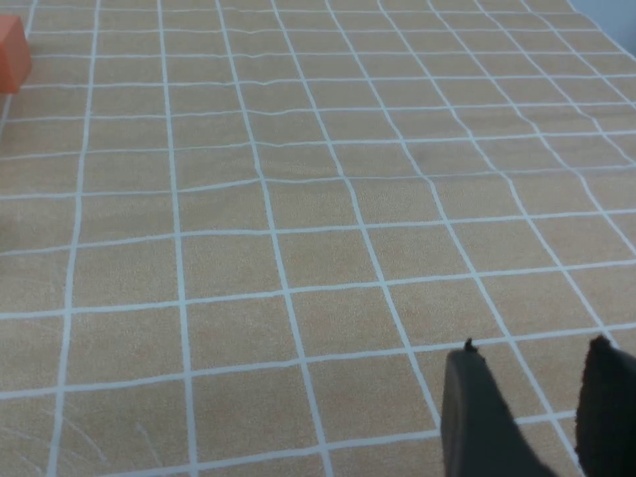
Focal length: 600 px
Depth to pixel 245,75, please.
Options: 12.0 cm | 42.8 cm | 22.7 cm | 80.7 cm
42.8 cm
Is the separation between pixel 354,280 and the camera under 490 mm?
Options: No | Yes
Yes
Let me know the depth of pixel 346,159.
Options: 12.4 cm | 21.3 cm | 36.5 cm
36.5 cm
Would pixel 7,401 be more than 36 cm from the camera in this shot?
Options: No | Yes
No
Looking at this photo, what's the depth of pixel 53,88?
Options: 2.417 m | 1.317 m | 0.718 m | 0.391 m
0.391 m
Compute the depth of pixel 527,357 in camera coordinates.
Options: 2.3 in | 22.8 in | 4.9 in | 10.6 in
10.6 in
